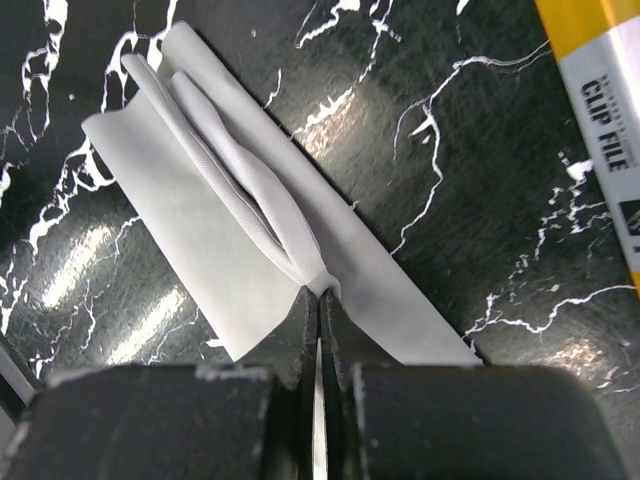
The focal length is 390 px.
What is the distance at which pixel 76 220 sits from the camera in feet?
0.651

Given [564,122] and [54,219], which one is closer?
[564,122]

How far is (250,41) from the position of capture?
15.2 cm

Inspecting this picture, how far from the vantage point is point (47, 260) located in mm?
211

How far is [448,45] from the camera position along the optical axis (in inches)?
5.13

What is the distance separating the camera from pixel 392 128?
141mm

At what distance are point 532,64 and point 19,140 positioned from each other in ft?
0.778

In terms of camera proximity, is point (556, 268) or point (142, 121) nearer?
point (556, 268)

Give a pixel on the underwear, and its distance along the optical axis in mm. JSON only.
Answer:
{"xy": [230, 220], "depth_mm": 165}

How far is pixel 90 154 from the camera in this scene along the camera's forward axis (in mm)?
187

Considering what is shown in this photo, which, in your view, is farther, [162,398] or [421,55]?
[421,55]

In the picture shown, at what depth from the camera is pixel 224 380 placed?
0.110 feet

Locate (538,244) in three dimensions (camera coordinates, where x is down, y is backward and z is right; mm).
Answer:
(0, -133, 73)

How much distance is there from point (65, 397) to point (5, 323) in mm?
264

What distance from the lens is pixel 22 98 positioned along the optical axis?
0.637ft

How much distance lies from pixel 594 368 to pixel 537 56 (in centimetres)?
10.7

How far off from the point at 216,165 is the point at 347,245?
2.40 inches

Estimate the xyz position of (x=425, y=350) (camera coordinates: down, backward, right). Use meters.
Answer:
(0.041, -0.151, 0.039)
